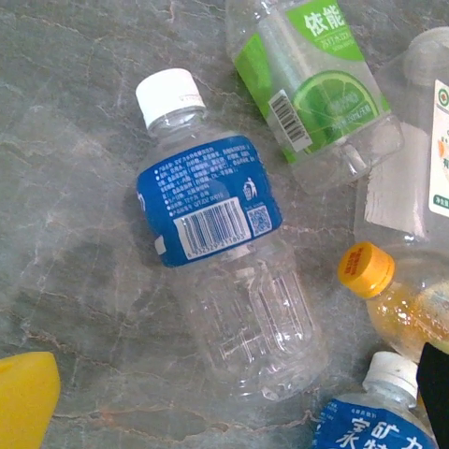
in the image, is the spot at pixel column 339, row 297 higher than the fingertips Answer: Yes.
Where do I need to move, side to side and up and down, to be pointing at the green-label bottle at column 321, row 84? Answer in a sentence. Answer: That's 4.4 cm to the right and 5.5 cm up.
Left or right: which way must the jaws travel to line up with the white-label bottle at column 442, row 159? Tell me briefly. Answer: Confirmed: right.
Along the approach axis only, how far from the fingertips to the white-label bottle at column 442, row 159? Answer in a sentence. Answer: I'd say 15.5 cm.
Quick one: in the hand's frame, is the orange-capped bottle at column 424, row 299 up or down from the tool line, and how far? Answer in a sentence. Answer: In the gripper's own frame, the vertical correction needed to align with the orange-capped bottle at column 424, row 299 is 5.9 cm down.
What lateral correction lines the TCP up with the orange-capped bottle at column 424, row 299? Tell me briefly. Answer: Something like 10.8 cm to the right.
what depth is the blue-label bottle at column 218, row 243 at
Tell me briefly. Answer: About 15.6 cm from the camera.
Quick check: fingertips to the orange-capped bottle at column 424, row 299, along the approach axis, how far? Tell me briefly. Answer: 10.4 cm forward.
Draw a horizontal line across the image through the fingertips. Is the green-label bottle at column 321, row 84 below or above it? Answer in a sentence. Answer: The green-label bottle at column 321, row 84 appears above the fingertips in the image.
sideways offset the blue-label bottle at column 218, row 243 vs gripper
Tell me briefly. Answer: Estimate: 0.8 cm to the left.
